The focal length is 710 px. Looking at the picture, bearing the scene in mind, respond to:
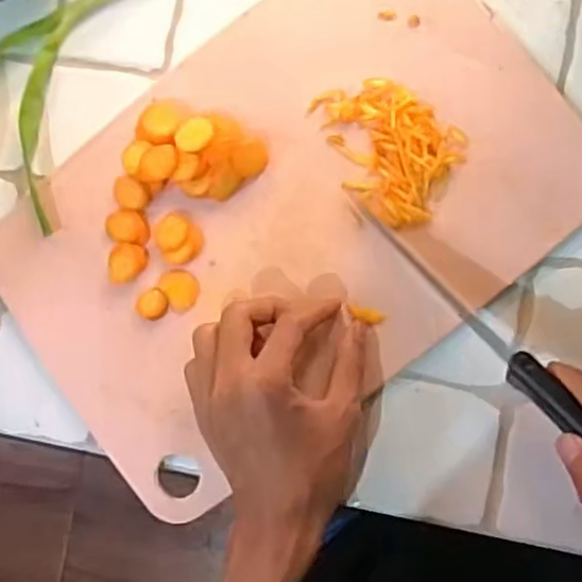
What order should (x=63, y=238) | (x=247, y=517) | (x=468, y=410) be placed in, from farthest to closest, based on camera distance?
(x=63, y=238), (x=468, y=410), (x=247, y=517)

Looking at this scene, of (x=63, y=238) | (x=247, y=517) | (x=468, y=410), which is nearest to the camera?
(x=247, y=517)

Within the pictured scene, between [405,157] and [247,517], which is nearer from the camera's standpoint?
[247,517]

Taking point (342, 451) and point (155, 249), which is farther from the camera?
point (155, 249)

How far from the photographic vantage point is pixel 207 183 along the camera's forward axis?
445 mm

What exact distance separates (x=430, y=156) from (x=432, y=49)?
7.3cm

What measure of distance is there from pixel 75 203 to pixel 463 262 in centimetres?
24.7

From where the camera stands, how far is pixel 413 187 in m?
0.425

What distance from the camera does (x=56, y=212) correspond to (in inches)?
18.36

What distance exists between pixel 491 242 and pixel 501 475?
0.138 metres

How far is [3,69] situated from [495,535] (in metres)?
0.438

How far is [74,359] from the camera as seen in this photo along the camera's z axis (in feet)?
1.507

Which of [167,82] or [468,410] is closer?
[468,410]

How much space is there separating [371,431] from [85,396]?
183 mm

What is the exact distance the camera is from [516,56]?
1.408 ft

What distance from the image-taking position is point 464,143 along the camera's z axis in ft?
1.413

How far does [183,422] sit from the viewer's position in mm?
444

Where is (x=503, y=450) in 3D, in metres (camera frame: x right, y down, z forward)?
(0.126, 0.094, 0.412)

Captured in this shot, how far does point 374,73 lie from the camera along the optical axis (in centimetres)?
44.8

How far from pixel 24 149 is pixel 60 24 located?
0.289 feet

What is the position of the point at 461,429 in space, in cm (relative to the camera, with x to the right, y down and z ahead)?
(10.2, 8.3, 41.7)

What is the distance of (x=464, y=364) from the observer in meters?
0.418

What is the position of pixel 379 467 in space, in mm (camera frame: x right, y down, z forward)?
(53, 106, 421)
